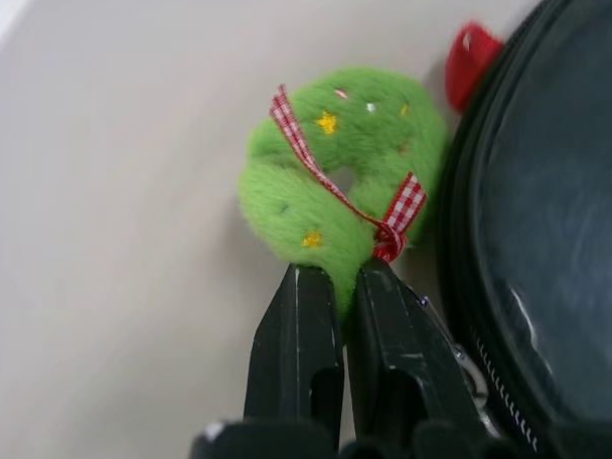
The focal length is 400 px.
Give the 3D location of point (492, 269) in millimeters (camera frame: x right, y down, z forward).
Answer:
(44, 9, 93)

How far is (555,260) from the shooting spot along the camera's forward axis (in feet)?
0.31

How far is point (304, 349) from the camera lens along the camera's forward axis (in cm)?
6.4

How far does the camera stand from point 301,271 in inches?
3.22

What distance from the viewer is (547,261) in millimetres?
96

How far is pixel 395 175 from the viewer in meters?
0.10

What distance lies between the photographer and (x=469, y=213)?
3.79 inches

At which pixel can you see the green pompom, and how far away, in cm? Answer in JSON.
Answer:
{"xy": [345, 168], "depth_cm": 10.6}

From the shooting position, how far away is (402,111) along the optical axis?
4.07 inches

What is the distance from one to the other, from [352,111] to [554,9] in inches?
2.45

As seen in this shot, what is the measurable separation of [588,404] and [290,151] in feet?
0.29

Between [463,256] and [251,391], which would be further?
[463,256]

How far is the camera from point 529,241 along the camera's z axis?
97mm

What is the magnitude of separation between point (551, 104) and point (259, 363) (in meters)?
0.10

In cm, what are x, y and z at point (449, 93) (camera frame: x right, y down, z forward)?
(4.2, -4.0, 11.8)

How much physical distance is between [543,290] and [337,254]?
0.167ft

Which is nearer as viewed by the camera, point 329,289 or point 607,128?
point 329,289
